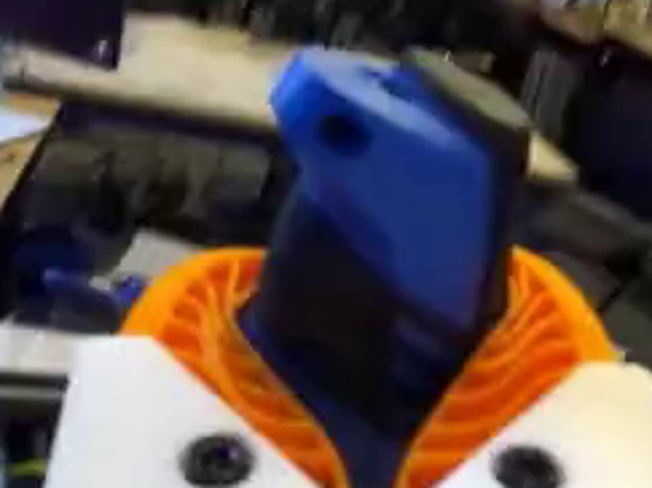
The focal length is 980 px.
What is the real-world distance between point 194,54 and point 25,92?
0.75 m

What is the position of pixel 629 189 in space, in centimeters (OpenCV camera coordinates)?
(106.6, -19.4, 341.3)

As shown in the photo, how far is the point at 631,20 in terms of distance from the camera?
206.66 inches

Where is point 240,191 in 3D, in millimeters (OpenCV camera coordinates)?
(-301, -187, 3469)

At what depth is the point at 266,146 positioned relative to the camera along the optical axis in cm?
238.6

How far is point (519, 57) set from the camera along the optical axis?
17.709 ft

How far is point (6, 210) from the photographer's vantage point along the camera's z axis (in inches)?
57.43

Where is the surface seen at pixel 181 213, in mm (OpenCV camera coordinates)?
(-465, -101, 3178)

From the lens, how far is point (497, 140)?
0.15 m

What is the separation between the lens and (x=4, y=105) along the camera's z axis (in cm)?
184.2

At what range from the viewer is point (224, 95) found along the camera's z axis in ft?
7.91

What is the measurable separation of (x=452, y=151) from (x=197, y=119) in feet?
7.15

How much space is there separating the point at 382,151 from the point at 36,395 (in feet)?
0.59

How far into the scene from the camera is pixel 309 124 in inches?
6.25

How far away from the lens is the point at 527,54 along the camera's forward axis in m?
5.37

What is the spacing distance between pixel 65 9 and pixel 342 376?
61.72 inches
